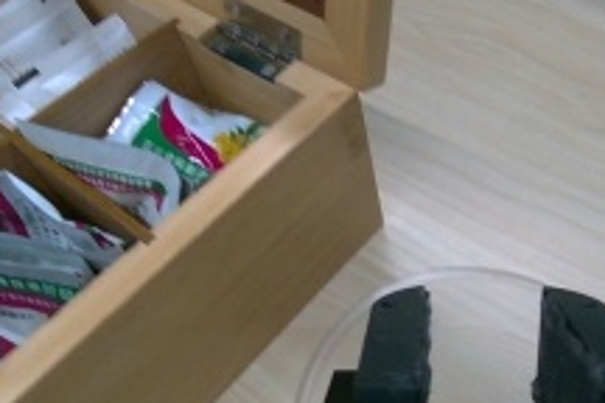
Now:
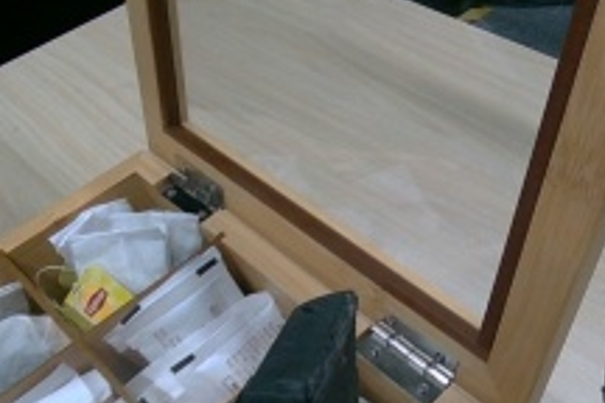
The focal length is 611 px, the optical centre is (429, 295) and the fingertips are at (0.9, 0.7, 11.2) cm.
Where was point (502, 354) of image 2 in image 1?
[334, 2]
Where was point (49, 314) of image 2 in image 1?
out of view
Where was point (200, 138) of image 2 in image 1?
out of view
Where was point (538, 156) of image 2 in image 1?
out of view
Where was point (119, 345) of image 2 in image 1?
out of view
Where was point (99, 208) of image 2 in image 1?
out of view
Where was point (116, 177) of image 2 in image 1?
out of view
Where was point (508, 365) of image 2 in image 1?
[341, 15]
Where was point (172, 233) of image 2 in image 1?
out of view
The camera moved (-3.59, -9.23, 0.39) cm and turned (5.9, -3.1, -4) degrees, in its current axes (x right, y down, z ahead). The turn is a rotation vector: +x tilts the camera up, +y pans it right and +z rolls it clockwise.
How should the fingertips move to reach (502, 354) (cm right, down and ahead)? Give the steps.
Match in image 1: (334, 2)
Lens distortion: small
Corrected for the turn = (334, 2) rotated by (-5.9, 3.1, 4) degrees = (388, 73)
Shift in y = 73 − 354 = -281 px
Pixels from centre = 73 − 295 = -222 px
Depth = (focal length × move down − pixels from centre × move ahead) / shift = (611 × (-9.23) − (-222) × 0.39) / (-281) = (-5639.53 − (-86.58)) / (-281) = -5552.95 / (-281) = 19.8 cm
Right of the camera = (x − centre x) × depth / focal length = (502 − 429) × 19.8 / 611 = 2.4 cm
Down from the camera = (y − centre y) × depth / focal length = (354 − 295) × 19.8 / 611 = 1.9 cm
From the fingertips = (right, down, depth) − fingertips = (2.4, 1.9, 19.8) − (0.9, 0.7, 11.2) = (1.5, 1.2, 8.6) cm
Is that point where the fingertips would close? no
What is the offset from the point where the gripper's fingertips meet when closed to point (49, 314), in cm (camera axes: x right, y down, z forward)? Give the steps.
Match in image 1: out of view, so can't triangulate
Depth ≈ 24.1 cm
Right of the camera ≈ -15.2 cm
Down from the camera ≈ 0.8 cm
From the fingertips = (right, down, depth) − fingertips = (-15.2, 0.8, 24.1) − (0.9, 0.7, 11.2) = (-16.1, 0.1, 12.9) cm
Is that point where the fingertips would close? no
